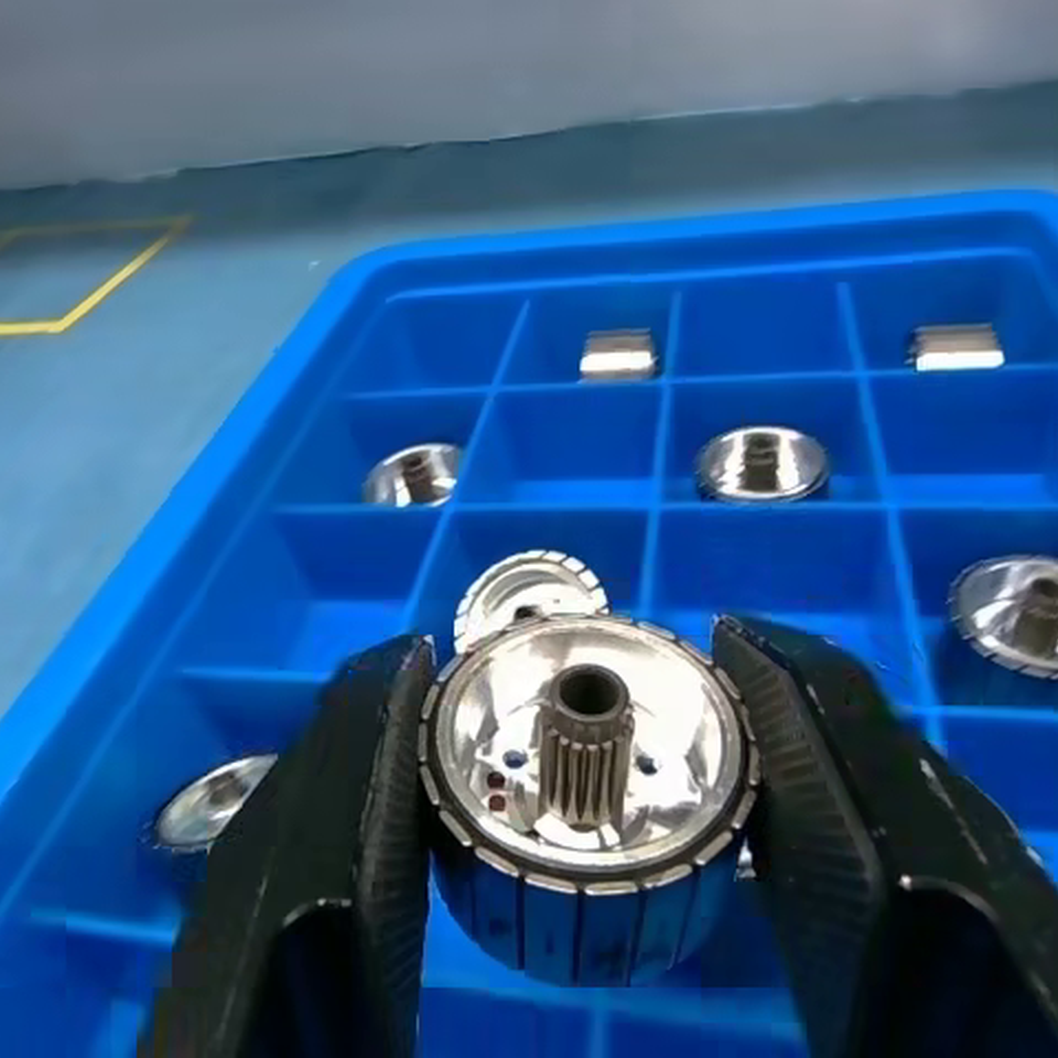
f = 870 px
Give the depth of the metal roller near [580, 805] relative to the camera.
around 3.2 in

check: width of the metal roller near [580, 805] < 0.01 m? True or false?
false

